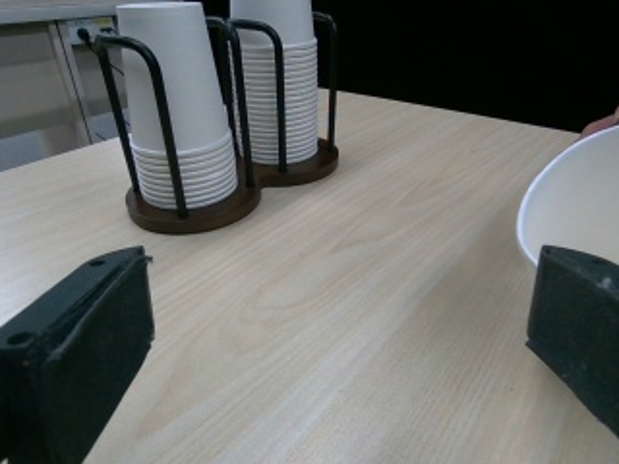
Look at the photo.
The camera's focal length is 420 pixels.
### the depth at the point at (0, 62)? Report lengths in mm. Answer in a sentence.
The camera sees the point at (0, 62) at a depth of 1284 mm.

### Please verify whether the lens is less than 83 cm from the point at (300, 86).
Yep.

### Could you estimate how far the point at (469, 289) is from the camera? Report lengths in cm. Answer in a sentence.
Relative to the camera, the point at (469, 289) sits at a depth of 24.9 cm.

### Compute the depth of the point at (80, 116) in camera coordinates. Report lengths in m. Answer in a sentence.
From where the picture was taken, the point at (80, 116) is about 1.545 m away.

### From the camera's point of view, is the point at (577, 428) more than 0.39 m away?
Nope.

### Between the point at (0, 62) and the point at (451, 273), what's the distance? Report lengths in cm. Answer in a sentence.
The point at (0, 62) and the point at (451, 273) sit about 156.7 cm from each other.

